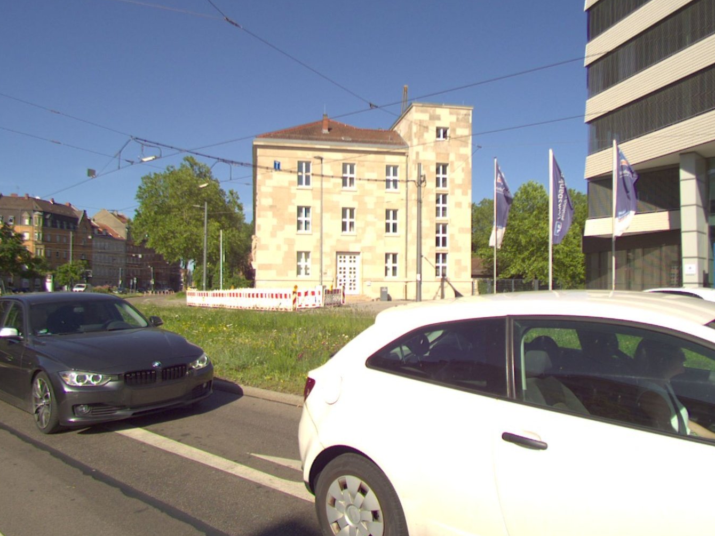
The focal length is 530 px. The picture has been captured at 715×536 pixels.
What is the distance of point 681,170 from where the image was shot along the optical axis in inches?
1141

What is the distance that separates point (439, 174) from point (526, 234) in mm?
26585

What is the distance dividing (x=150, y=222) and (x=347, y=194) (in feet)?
95.8

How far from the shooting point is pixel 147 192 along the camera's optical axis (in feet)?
212

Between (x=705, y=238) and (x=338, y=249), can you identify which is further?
(x=338, y=249)

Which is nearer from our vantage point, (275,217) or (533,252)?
(275,217)

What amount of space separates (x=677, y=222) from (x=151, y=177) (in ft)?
191

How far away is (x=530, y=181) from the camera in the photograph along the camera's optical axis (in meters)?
70.6

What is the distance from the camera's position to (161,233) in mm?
60039

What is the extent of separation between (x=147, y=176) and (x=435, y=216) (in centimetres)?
4114

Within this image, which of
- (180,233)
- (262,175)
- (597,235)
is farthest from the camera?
(180,233)

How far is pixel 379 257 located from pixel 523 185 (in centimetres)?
3509

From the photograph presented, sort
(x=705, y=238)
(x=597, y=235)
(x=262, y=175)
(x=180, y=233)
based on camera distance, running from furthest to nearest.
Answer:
(x=180, y=233) > (x=262, y=175) > (x=597, y=235) > (x=705, y=238)

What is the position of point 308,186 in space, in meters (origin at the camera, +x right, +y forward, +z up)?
(-4.32, 46.82, 6.95)

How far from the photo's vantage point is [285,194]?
138ft

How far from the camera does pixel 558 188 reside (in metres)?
23.3

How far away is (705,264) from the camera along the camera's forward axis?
1167 inches

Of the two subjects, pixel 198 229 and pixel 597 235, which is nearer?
pixel 597 235

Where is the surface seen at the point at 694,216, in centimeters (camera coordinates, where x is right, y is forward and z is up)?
(1785, 2866, 262)

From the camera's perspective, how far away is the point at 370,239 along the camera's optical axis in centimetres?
4316

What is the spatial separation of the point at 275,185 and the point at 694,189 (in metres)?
27.7

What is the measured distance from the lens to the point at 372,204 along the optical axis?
142 ft

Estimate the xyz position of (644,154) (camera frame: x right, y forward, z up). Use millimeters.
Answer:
(16264, 30693, 6231)
